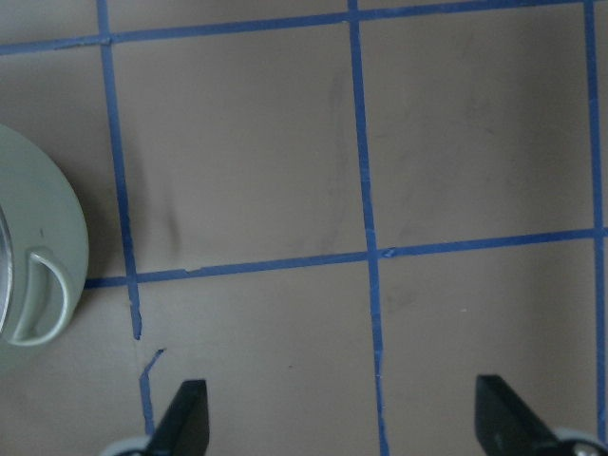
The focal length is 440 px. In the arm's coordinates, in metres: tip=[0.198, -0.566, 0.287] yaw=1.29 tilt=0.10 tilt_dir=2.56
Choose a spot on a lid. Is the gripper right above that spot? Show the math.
Lid: pixel (5, 237)
Where the gripper would land: (312, 283)
Error right in the picture: about -0.214 m
Error up in the picture: about 0.056 m
Picture right, in the arm's axes = (cos(yaw), sin(yaw)) = (cos(1.29), sin(1.29)) = (0.277, 0.961)
Picture up, in the arm's axes = (-sin(yaw), cos(yaw)) = (-0.961, 0.277)
Move = error right * picture right + error up * picture up = -0.214 * (0.277, 0.961) + 0.056 * (-0.961, 0.277) = (-0.113, -0.190) m
Target = tip + move = (0.198, -0.566) + (-0.113, -0.190) = (0.085, -0.756) m
Length of the move = sqrt((-0.113)^2 + (-0.190)^2) = 0.221 m
Lined up (within 0.02 m)? 0.221 >= 0.02, so no
